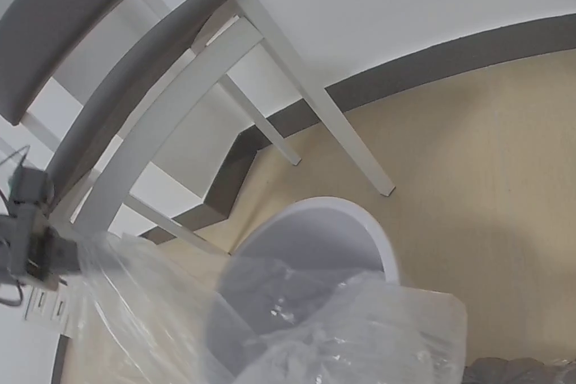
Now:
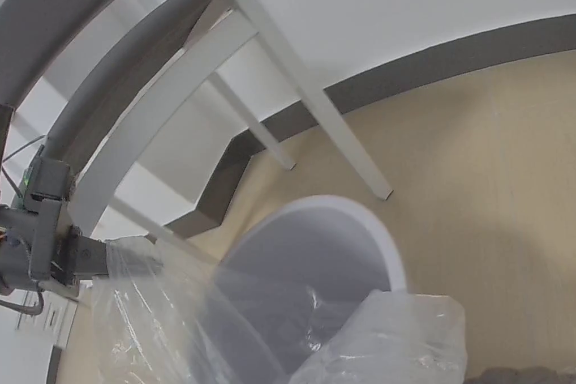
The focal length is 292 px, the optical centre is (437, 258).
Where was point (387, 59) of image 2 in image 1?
[390, 58]
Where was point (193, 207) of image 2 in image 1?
[201, 200]
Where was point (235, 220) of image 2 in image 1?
[241, 213]
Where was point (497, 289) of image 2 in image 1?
[491, 283]
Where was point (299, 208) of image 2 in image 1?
[303, 207]
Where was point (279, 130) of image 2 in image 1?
[284, 126]
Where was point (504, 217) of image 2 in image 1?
[500, 215]
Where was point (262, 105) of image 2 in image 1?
[268, 102]
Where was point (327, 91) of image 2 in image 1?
[329, 90]
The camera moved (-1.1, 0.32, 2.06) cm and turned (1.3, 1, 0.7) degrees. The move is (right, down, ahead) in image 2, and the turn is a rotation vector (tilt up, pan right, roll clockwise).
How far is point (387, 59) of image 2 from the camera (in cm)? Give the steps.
Same point in image 1: (390, 58)
Lens distortion: too large to triangulate
Depth by eye ≈ 63.2 cm
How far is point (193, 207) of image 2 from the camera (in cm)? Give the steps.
Same point in image 1: (201, 200)
Lens distortion: too large to triangulate
Depth by eye ≈ 66.9 cm
